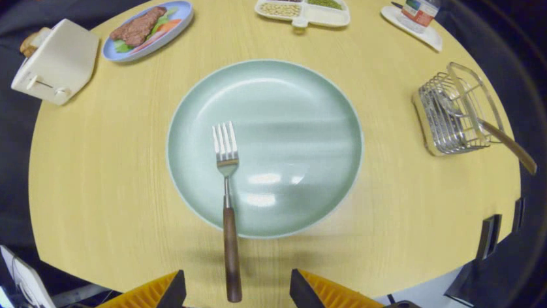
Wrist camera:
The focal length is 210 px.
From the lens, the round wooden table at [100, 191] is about twenty-three centimetres away.
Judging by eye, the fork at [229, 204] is nineteen centimetres from the camera.
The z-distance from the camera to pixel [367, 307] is seven centimetres.
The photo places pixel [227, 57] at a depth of twenty-seven centimetres.
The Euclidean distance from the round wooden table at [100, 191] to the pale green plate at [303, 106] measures thirty-one centimetres.
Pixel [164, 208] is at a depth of twenty-two centimetres.
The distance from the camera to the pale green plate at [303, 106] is twenty-three centimetres.
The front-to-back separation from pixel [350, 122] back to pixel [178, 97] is four centimetres.
